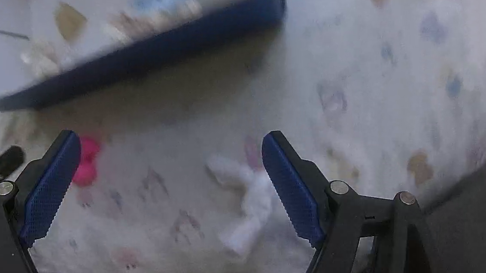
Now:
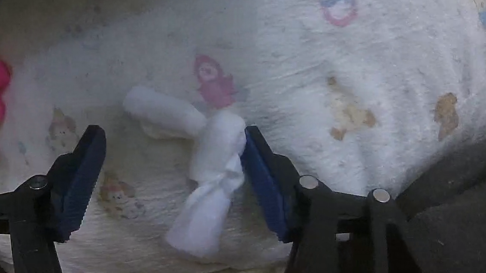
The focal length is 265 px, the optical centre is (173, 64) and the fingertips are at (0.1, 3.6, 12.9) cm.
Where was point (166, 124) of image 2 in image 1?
[230, 175]
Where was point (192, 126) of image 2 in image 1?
[246, 177]
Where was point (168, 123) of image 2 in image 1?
[232, 175]
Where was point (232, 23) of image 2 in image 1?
[268, 118]
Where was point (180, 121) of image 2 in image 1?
[239, 173]
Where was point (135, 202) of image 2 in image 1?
[199, 232]
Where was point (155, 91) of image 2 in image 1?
[220, 158]
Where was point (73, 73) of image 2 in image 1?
[164, 146]
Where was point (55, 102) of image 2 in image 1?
[150, 165]
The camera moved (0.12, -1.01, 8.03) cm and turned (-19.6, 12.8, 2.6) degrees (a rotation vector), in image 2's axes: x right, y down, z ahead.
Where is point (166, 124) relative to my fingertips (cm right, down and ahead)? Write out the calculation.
Same point in image 1: (230, 175)
Lens distortion: too large to triangulate
Depth by eye: about 11.4 cm
Right of the camera = (x - centre x) * depth / focal length = (166 - 173) * 11.4 / 265 = -0.3 cm
Down from the camera = (y - centre y) * depth / focal length = (124 - 64) * 11.4 / 265 = 2.6 cm
Offset = (right, down, depth) - fingertips = (-0.3, 2.6, 11.4) - (0.1, 3.6, 12.9) = (-0.4, -1.0, -1.5) cm
Between the fingers? maybe
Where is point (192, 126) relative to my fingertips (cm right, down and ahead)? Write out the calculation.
Same point in image 1: (246, 177)
Lens distortion: too large to triangulate
Depth by eye: about 11.0 cm
Right of the camera = (x - centre x) * depth / focal length = (192 - 173) * 11.0 / 265 = 0.8 cm
Down from the camera = (y - centre y) * depth / focal length = (126 - 64) * 11.0 / 265 = 2.6 cm
Offset = (right, down, depth) - fingertips = (0.8, 2.6, 11.0) - (0.1, 3.6, 12.9) = (0.7, -1.0, -1.9) cm
Between the fingers? maybe
